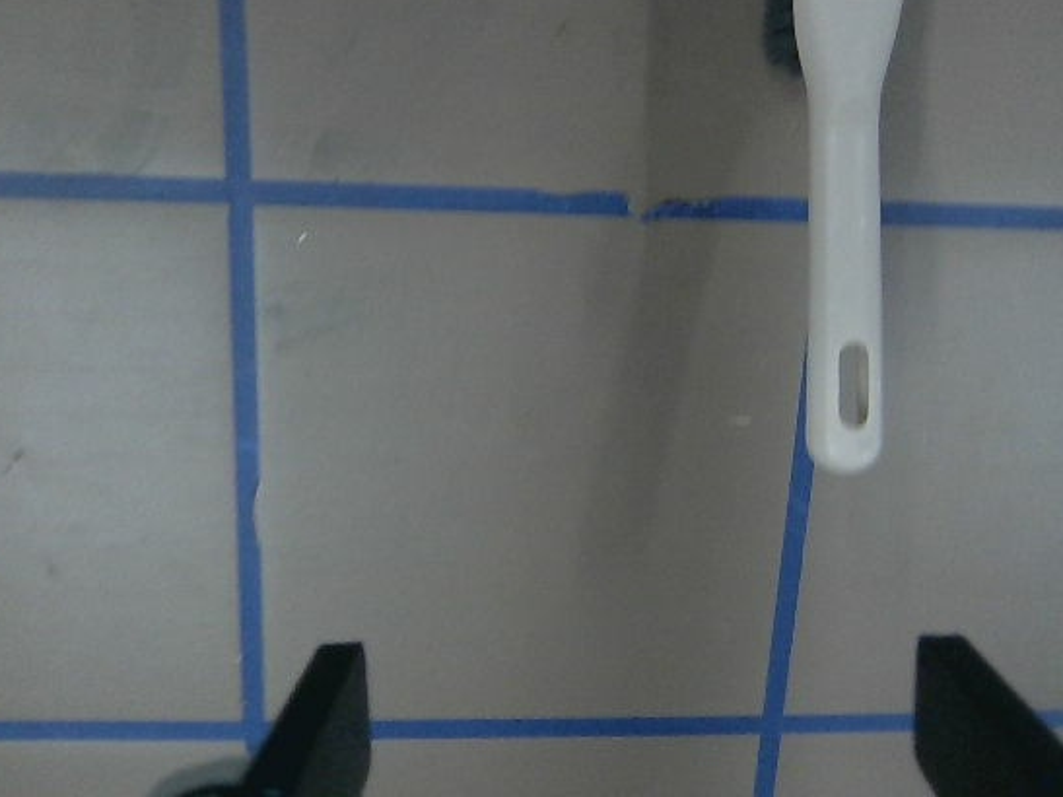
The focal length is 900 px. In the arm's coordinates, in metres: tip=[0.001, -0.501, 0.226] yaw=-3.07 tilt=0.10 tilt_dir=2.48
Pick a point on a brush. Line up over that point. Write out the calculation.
Brush: at (856, 156)
Where the gripper would land: (560, 382)
Gap right in the picture ≈ 0.096 m
Gap up in the picture ≈ 0.088 m
Picture right, in the arm's axes = (cos(yaw), sin(yaw)) = (cos(-3.07), sin(-3.07)) = (-0.997, -0.072)
Picture up, in the arm's axes = (-sin(yaw), cos(yaw)) = (0.072, -0.997)
Move = gap right × picture right + gap up × picture up = 0.096 × (-0.997, -0.072) + 0.088 × (0.072, -0.997) = (-0.089, -0.095) m
New position = tip + move = (0.001, -0.501) + (-0.089, -0.095) = (-0.088, -0.596) m
Length of the move = √((-0.089)² + (-0.095)²) = 0.130 m
Lined up before the move (within 0.02 m)? 0.130 ≥ 0.02, so no
